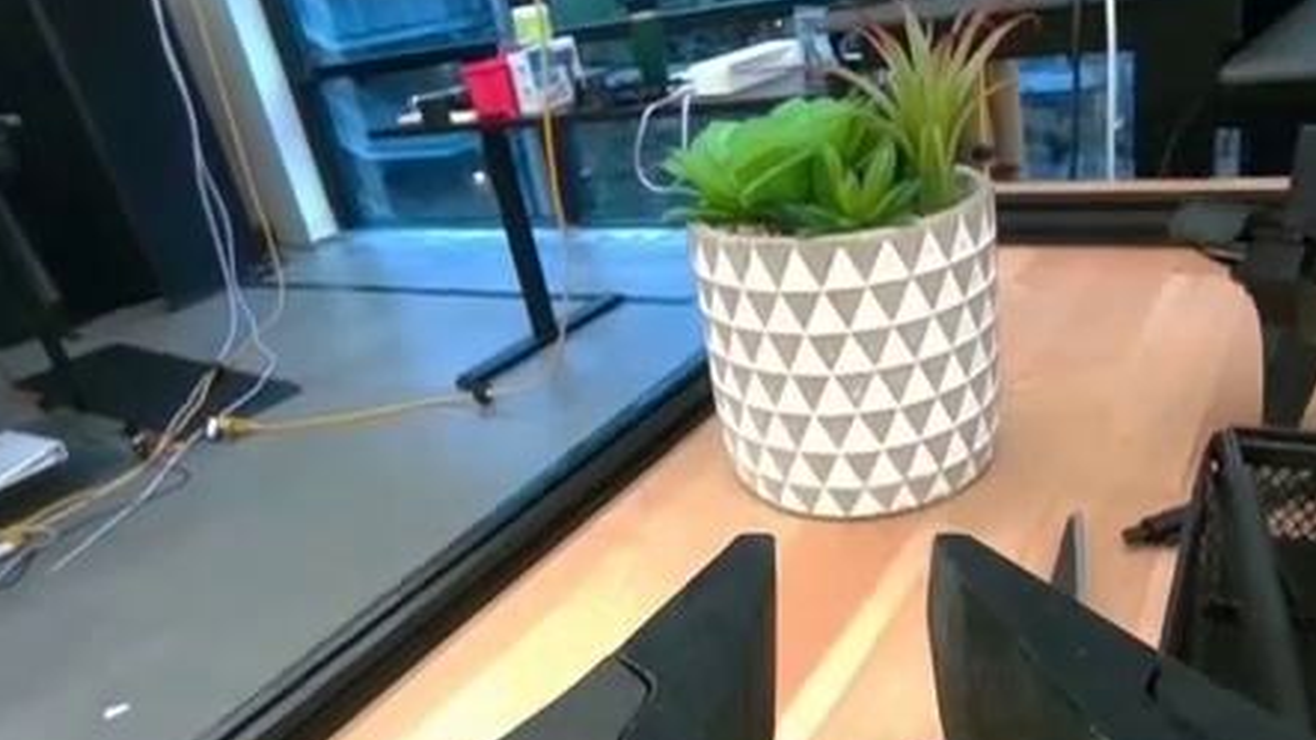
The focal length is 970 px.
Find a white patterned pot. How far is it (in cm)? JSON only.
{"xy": [848, 313], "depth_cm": 36.6}
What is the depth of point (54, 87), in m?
3.532
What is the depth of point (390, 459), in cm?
252.8
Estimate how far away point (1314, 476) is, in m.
0.230
